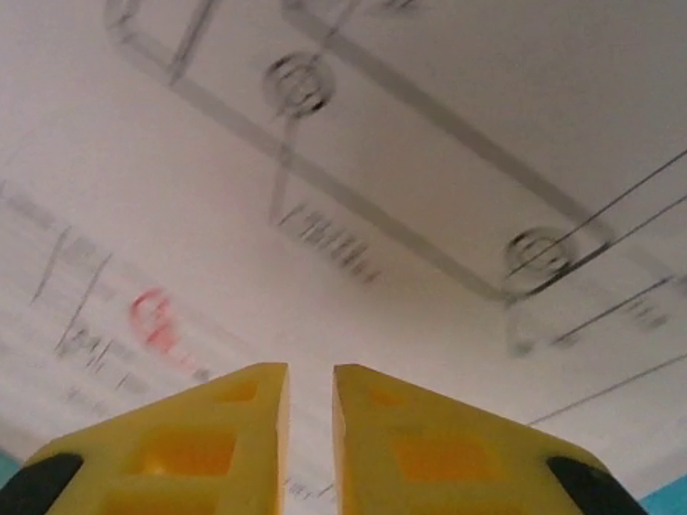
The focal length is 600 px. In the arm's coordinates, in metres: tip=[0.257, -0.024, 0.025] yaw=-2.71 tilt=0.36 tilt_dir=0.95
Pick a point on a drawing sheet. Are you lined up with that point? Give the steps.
Drawing sheet: pixel (200, 93)
Spot straight below the gripper: (337, 322)
Error right in the picture ~ -0.022 m
Error up in the picture ~ 0.041 m
Picture right, in the arm's axes = (cos(yaw), sin(yaw)) = (cos(-2.71), sin(-2.71)) = (-0.908, -0.418)
Picture up, in the arm's axes = (-sin(yaw), cos(yaw)) = (0.418, -0.908)
Move = error right * picture right + error up * picture up = -0.022 * (-0.908, -0.418) + 0.041 * (0.418, -0.908) = (0.037, -0.028) m
Goal = tip + move = (0.257, -0.024) + (0.037, -0.028) = (0.294, -0.052) m
Length of the move = sqrt(0.037**2 + (-0.028)**2) = 0.046 m
Lined up (within 0.02 m)? 0.046 >= 0.02, so no
